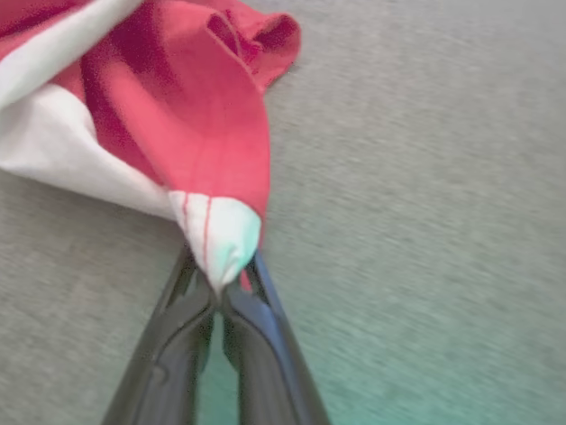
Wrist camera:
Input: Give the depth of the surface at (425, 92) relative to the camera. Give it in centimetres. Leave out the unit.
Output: 17.0
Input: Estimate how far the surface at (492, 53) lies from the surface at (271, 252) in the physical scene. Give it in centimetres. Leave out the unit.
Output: 13.8
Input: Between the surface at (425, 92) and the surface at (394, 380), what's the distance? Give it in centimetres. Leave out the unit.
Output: 10.6
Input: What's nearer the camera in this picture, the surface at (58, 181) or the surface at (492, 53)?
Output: surface at (58, 181)
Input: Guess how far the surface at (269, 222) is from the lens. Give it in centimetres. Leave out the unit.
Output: 12.5
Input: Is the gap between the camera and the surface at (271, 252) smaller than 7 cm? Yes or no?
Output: No
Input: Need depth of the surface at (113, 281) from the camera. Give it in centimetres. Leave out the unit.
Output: 10.8
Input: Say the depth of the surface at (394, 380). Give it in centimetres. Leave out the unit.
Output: 10.9
